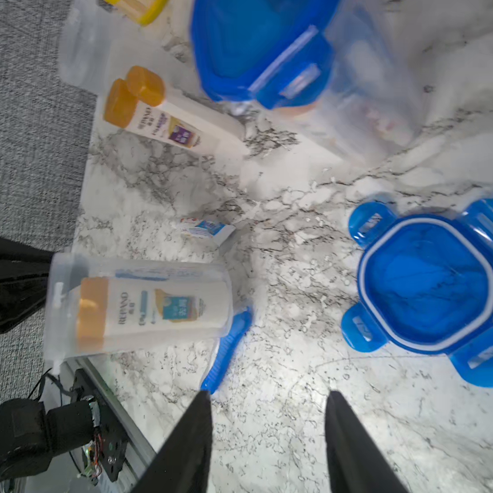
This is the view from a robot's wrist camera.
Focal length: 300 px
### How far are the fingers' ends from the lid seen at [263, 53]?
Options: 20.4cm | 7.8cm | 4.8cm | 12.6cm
12.6cm

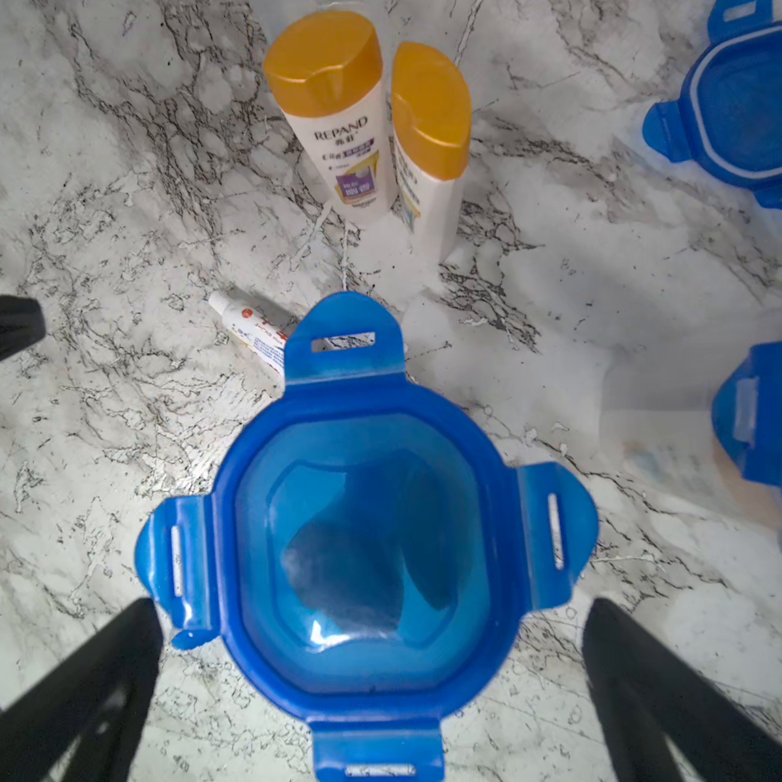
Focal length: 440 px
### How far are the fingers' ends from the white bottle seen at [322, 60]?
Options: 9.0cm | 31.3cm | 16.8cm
16.8cm

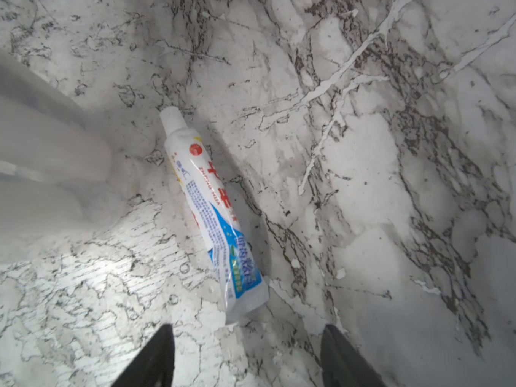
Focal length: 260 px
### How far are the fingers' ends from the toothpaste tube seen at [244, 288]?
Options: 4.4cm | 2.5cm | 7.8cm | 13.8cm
2.5cm

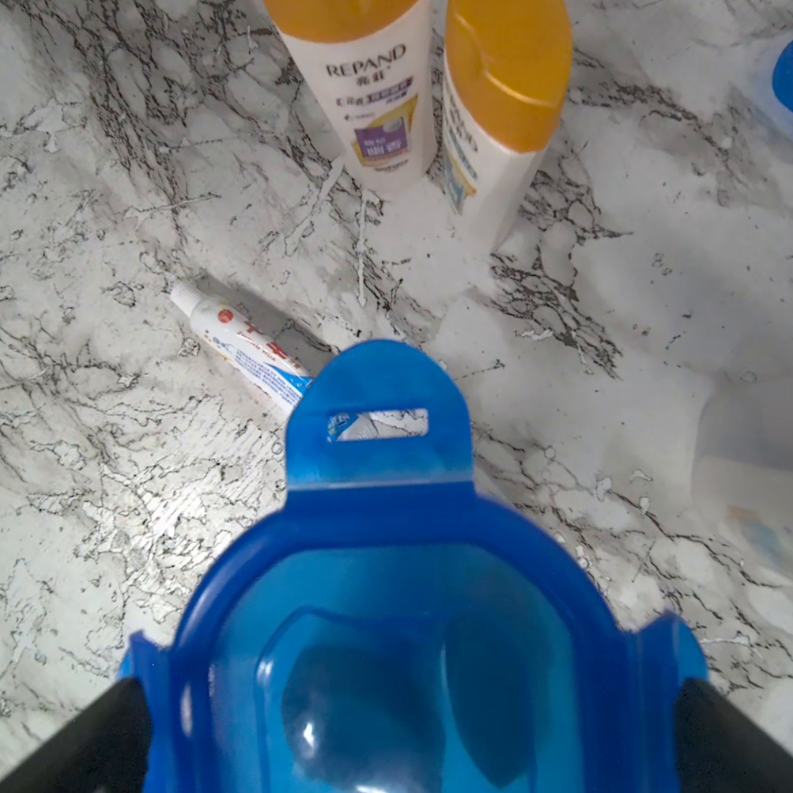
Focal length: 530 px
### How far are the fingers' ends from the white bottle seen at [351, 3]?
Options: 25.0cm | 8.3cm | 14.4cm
14.4cm

